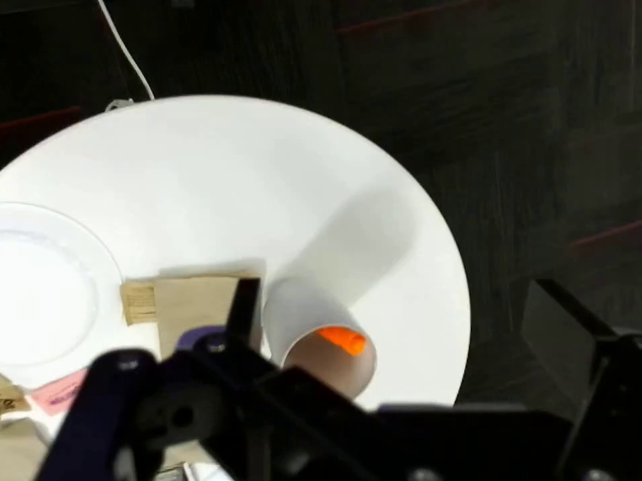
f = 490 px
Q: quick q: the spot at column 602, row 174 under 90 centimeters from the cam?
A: Nope.
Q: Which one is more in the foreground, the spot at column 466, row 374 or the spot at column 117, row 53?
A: The spot at column 117, row 53.
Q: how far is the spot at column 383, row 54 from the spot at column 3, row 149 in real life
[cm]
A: 96.5 centimeters.
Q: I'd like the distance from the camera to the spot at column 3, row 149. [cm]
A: 112.9 centimeters.
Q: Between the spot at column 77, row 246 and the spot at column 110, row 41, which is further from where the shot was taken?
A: The spot at column 110, row 41.
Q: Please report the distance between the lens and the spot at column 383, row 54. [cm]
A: 129.1 centimeters.
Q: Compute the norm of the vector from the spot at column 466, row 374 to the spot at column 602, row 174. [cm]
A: 77.7 centimeters.
